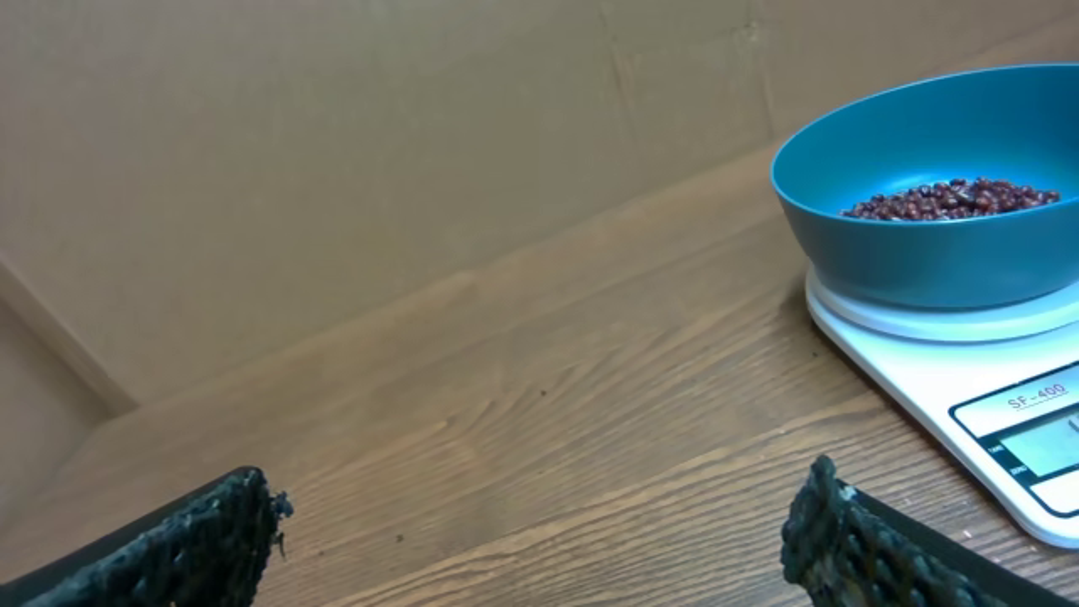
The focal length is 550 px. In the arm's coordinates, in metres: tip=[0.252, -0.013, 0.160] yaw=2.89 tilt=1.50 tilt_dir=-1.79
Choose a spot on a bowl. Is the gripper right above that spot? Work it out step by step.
Bowl: pixel (968, 125)
Going straight down, the gripper lands: below the picture
Error right in the picture ≈ 0.240 m
Error up in the picture ≈ 0.269 m
Picture right, in the arm's axes = (cos(yaw), sin(yaw)) = (cos(2.89), sin(2.89)) = (-0.969, 0.249)
Picture up, in the arm's axes = (-sin(yaw), cos(yaw)) = (-0.249, -0.969)
Move = error right × picture right + error up × picture up = 0.240 × (-0.969, 0.249) + 0.269 × (-0.249, -0.969) = (-0.300, -0.201) m
Goal = tip + move = (0.252, -0.013) + (-0.300, -0.201) = (-0.048, -0.214) m
Length of the move = √((-0.300)² + (-0.201)²) = 0.361 m
Lined up (within 0.02 m)? 0.361 ≥ 0.02, so no
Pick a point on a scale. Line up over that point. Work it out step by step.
Scale: pixel (975, 368)
Going straight down, the gripper lands: below the picture
Error right in the picture ≈ 0.163 m
Error up in the picture ≈ 0.139 m
Picture right, in the arm's axes = (cos(yaw), sin(yaw)) = (cos(2.89), sin(2.89)) = (-0.969, 0.249)
Picture up, in the arm's axes = (-sin(yaw), cos(yaw)) = (-0.249, -0.969)
Move = error right × picture right + error up × picture up = 0.163 × (-0.969, 0.249) + 0.139 × (-0.249, -0.969) = (-0.193, -0.094) m
Goal = tip + move = (0.252, -0.013) + (-0.193, -0.094) = (0.059, -0.107) m
Length of the move = √((-0.193)² + (-0.094)²) = 0.215 m
Already lined up (within 0.02 m)? 0.215 ≥ 0.02, so no
